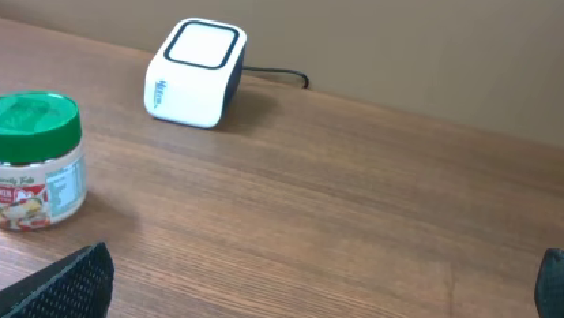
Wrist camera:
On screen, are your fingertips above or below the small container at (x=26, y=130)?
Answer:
In the image, the fingertips are below the small container at (x=26, y=130).
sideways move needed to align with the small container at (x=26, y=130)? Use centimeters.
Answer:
20.1 centimeters left, more or less.
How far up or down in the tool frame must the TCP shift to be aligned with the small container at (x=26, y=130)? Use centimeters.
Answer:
Shift 6.6 centimeters down.
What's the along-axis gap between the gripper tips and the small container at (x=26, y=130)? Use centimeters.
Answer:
About 18.8 centimeters.
